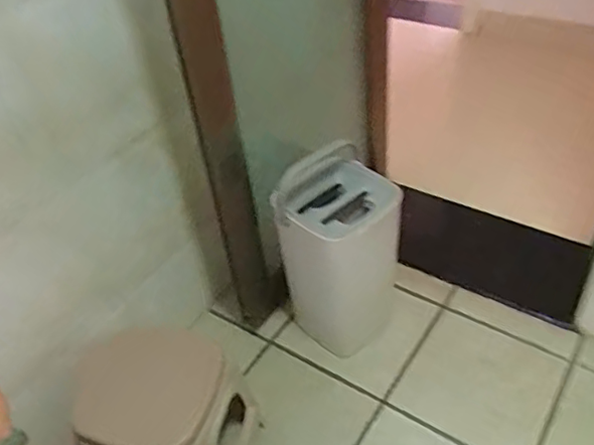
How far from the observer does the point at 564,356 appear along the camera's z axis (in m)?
1.263

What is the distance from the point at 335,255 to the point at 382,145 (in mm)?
675

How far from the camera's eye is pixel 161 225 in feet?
3.960

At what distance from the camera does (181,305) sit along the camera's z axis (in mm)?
1274

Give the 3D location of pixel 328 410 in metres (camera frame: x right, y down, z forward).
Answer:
(0.069, 0.407, 1.270)

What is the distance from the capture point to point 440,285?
4.718 ft

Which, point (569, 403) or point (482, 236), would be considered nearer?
point (569, 403)

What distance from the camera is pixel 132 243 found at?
1158 mm

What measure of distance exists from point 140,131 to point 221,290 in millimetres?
448

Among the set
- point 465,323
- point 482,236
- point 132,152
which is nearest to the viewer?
point 132,152

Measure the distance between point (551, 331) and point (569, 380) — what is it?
4.75 inches

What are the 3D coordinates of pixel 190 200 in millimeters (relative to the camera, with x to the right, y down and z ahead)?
(-229, -47, 1260)

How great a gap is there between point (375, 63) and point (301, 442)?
1096mm

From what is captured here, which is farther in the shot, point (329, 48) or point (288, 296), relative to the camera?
point (329, 48)

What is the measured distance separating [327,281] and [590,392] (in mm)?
583

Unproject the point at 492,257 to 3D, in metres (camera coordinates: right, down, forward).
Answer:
(0.536, 0.095, 1.601)

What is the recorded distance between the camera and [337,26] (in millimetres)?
1748

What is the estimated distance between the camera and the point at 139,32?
101.5cm

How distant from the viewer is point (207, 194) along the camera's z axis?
4.078 feet

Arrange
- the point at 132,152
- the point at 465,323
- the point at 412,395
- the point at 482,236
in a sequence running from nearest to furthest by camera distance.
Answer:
the point at 132,152 → the point at 412,395 → the point at 465,323 → the point at 482,236

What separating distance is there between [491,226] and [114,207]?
1004 millimetres

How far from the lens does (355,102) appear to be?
5.891 feet

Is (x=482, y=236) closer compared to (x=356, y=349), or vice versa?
(x=356, y=349)
